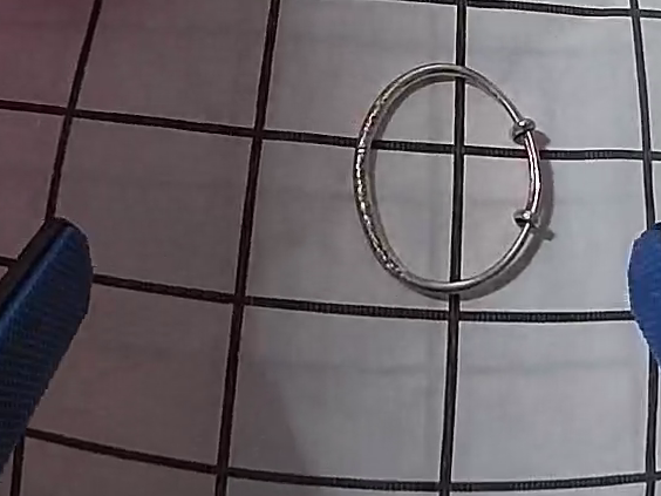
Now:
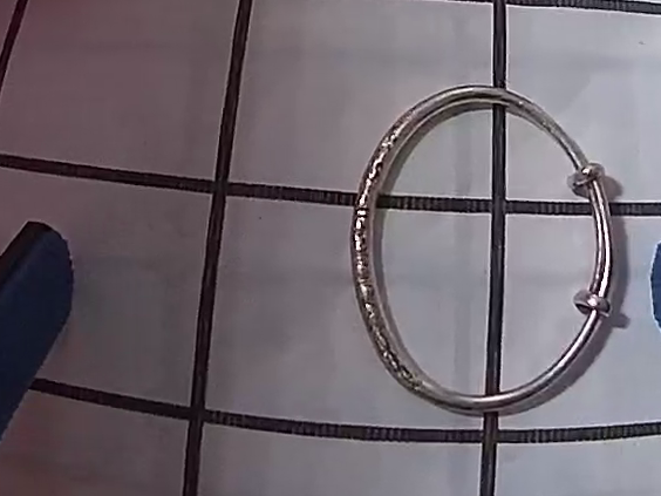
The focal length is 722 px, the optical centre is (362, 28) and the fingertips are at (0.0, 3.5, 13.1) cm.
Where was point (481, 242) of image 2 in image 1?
[446, 173]
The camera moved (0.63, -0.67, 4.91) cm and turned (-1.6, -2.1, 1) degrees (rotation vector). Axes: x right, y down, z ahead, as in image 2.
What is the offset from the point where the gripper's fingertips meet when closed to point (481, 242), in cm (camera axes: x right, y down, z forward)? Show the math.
Same point in image 1: (446, 173)
Lens distortion: small
Corrected for the turn = (446, 173) rotated by (1.6, 2.1, -1) degrees = (475, 151)
Shift in y = 151 − 242 = -91 px
Pixels from centre = 151 − 28 = 123 px
Depth = (focal length × move down − pixels from centre × move ahead) ÷ shift = (722 × (-0.67) − 123 × 4.91) ÷ (-91) = (-483.74 − 603.93) ÷ (-91) = -1087.67 ÷ (-91) = 12.0 cm
Right of the camera ≈ 2.1 cm
Down from the camera ≈ 3.7 cm
Offset = (right, down, depth) − fingertips = (2.1, 3.7, 12.0) − (0.0, 3.5, 13.1) = (2.1, 0.2, -1.1) cm
Between the fingers? maybe
